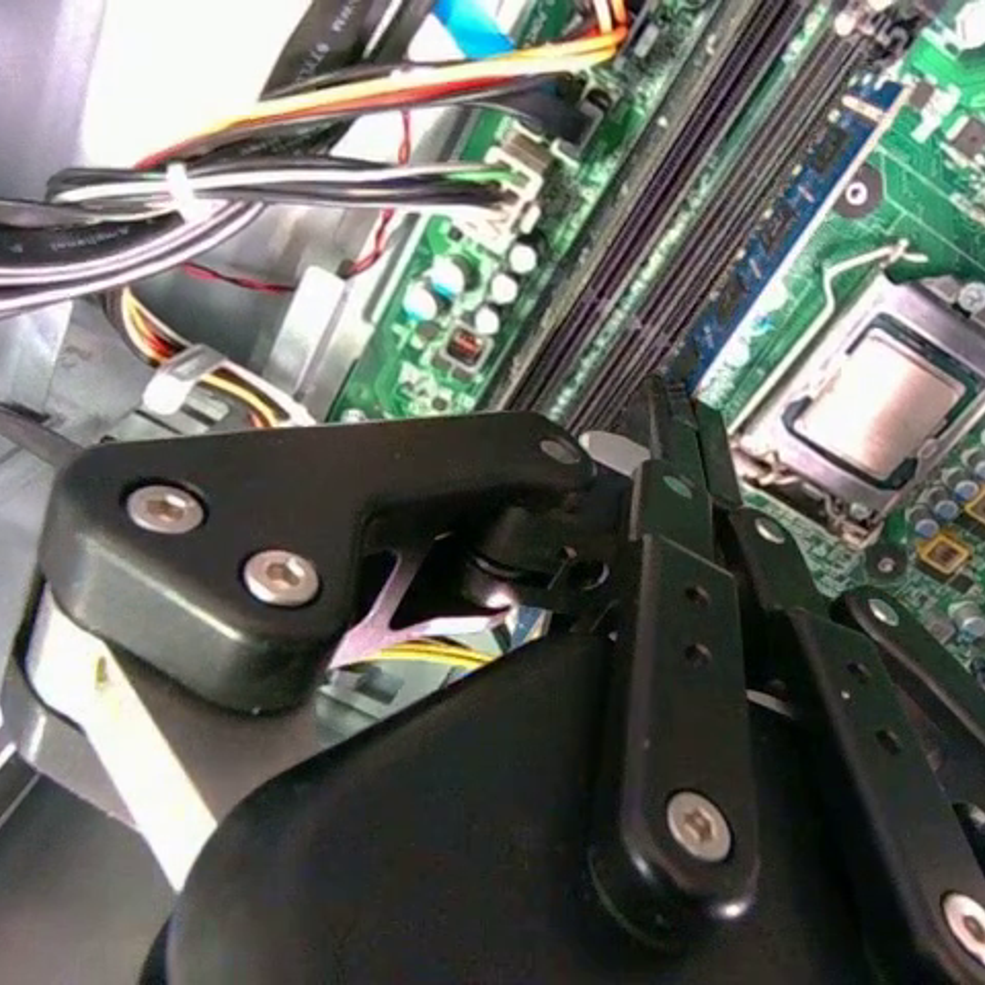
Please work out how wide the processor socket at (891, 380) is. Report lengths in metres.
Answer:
I'd say 0.065 m.
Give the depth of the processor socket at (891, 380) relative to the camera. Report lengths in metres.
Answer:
The processor socket at (891, 380) sits about 0.201 m away.
